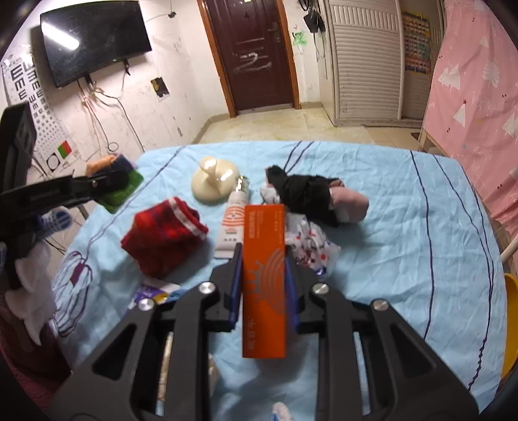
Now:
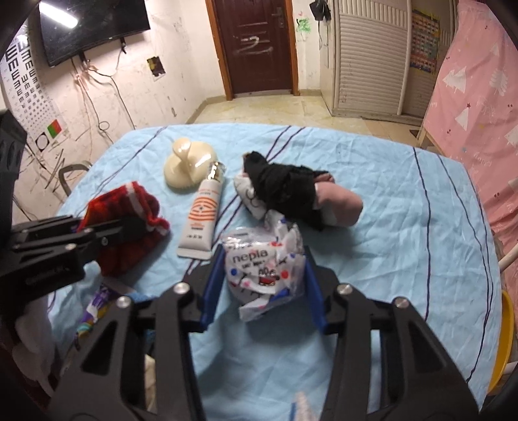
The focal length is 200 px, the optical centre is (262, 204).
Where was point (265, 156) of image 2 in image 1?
[283, 169]
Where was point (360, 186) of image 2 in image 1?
[366, 188]
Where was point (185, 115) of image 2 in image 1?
[191, 135]
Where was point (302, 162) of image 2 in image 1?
[316, 172]
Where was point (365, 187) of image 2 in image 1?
[370, 190]
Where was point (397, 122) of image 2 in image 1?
[398, 127]
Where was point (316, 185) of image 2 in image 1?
[330, 189]
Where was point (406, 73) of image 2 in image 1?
[402, 77]
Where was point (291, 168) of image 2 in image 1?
[309, 177]
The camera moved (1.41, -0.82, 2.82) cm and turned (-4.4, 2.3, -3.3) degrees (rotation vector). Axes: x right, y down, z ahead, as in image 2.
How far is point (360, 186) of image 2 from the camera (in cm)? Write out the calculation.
Match in image 1: (366, 188)
Lens distortion: too large to triangulate
Depth ≈ 16.1 cm
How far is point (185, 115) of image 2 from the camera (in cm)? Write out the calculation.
Match in image 1: (191, 135)
Lens distortion: too large to triangulate
Depth ≈ 185.5 cm
